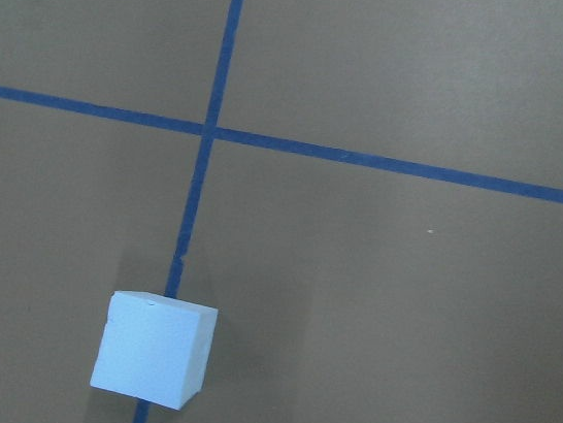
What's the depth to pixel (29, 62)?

about 15.5 inches

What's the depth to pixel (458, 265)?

about 13.7 inches

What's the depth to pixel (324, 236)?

about 14.1 inches

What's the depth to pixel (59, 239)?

about 14.4 inches

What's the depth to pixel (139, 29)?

about 15.5 inches

